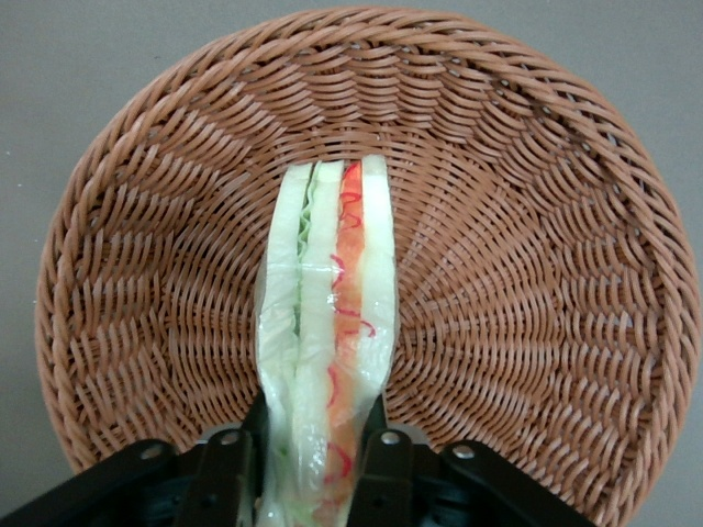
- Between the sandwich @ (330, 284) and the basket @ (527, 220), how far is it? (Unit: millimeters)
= 126
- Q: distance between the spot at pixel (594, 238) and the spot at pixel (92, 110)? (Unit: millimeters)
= 264
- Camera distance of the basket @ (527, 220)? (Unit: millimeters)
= 221
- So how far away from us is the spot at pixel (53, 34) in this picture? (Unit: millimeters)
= 220
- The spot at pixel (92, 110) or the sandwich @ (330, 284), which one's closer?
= sandwich @ (330, 284)
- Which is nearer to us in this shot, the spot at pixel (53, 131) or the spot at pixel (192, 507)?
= spot at pixel (192, 507)
